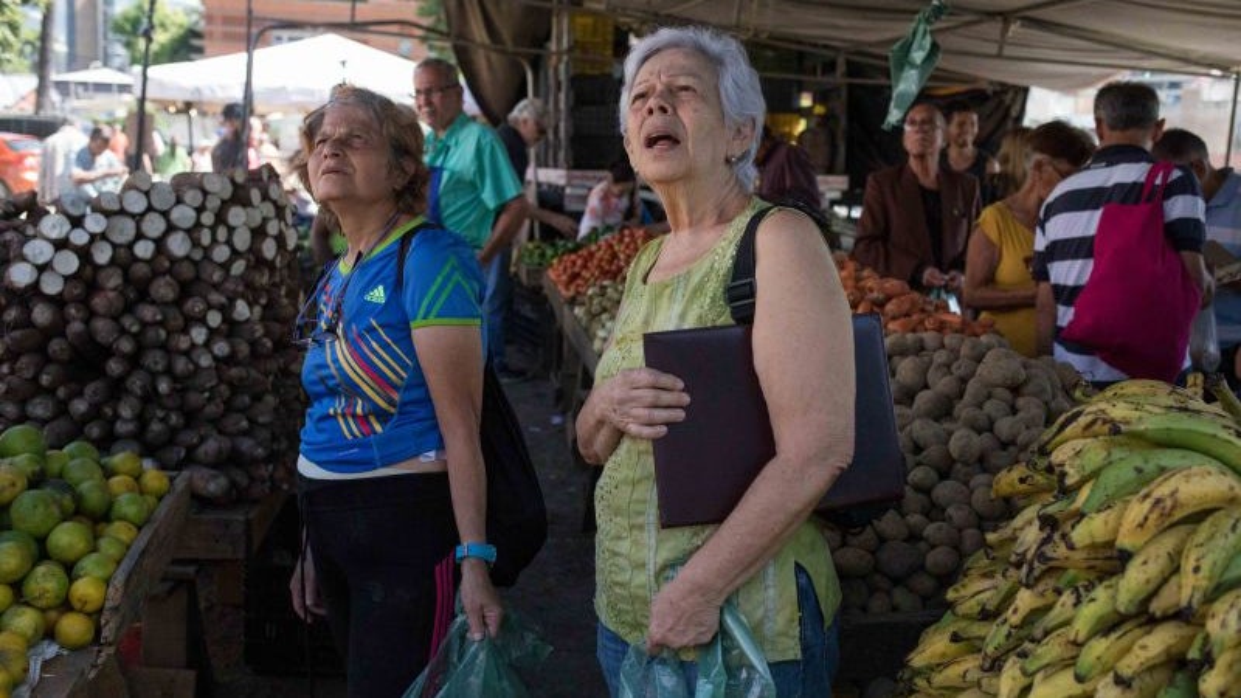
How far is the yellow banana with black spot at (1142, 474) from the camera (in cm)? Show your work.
Edges: (1080, 510), (1222, 464)
Real size ~ 23.7 cm
Size in the image = sqrt((1222 - 1080)**2 + (510 - 464)**2) = 149 px
Focal length ~ 1150 px
Distance = focal length * real size / size in the image = 1150 * 23.7 / 149 = 182.9 cm
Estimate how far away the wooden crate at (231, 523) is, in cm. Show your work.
Edges: (176, 559), (288, 494)
Real size ~ 43.4 cm
Size in the image = sqrt((288 - 176)**2 + (559 - 494)**2) = 129 px
Distance = focal length * real size / size in the image = 1150 * 43.4 / 129 = 386.9 cm
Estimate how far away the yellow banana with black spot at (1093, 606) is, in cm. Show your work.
Edges: (1122, 576), (1070, 628)
Real size ~ 11.2 cm
Size in the image = sqrt((1122 - 1070)**2 + (628 - 576)**2) = 74 px
Distance = focal length * real size / size in the image = 1150 * 11.2 / 74 = 174.1 cm
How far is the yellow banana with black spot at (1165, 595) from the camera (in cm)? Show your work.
Edges: (1178, 575), (1148, 613)
Real size ~ 6.9 cm
Size in the image = sqrt((1178 - 1148)**2 + (613 - 575)**2) = 48 px
Distance = focal length * real size / size in the image = 1150 * 6.9 / 48 = 165.3 cm
